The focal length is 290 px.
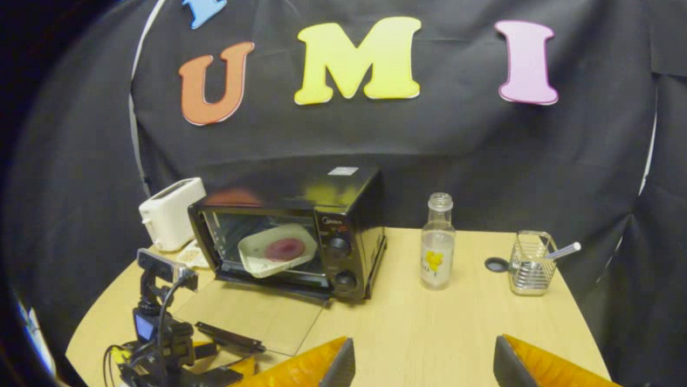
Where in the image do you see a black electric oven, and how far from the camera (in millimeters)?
(347, 206), 408 millimeters

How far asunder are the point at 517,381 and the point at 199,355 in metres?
0.404

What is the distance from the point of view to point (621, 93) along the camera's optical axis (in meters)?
0.445

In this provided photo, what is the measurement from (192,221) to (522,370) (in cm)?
56.6

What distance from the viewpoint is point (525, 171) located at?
0.634m

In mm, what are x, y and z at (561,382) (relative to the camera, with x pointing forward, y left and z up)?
(56, -78, -80)

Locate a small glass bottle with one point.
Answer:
(435, 241)

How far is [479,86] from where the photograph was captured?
2.019ft

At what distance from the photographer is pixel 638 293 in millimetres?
406

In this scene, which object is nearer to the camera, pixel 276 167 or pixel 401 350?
pixel 401 350

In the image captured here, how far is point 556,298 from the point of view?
0.359 meters

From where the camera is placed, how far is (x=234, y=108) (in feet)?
2.654

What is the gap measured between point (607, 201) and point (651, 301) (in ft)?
1.254

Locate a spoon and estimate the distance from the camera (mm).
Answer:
(566, 251), 327 mm

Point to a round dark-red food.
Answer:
[284, 248]

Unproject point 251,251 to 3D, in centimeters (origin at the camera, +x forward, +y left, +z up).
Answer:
(52.4, 18.7, -11.9)

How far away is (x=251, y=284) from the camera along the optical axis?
511 millimetres

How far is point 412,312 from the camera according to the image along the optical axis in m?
0.412

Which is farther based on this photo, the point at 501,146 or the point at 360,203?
the point at 501,146

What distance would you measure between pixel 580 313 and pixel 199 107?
1215 mm

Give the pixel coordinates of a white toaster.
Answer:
[166,212]

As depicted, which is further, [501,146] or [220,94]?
[220,94]
